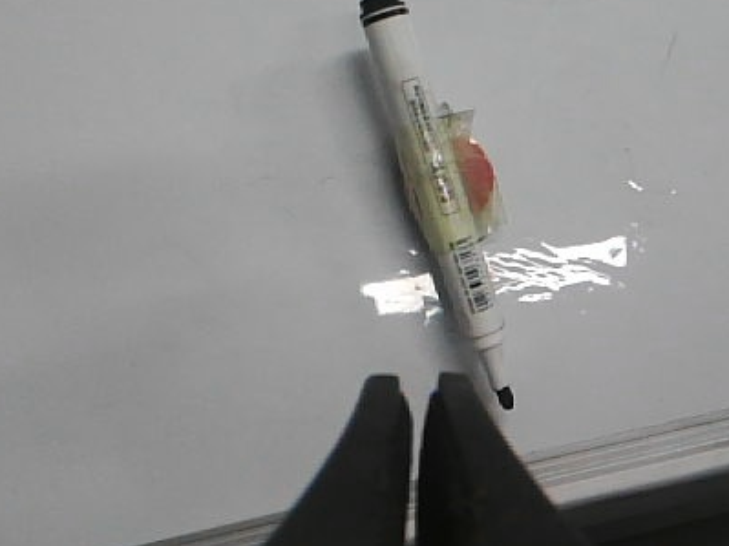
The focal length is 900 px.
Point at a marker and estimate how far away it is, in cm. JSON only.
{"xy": [437, 194], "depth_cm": 28.1}
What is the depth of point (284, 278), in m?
0.298
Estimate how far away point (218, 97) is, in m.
0.298
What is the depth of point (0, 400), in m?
0.285
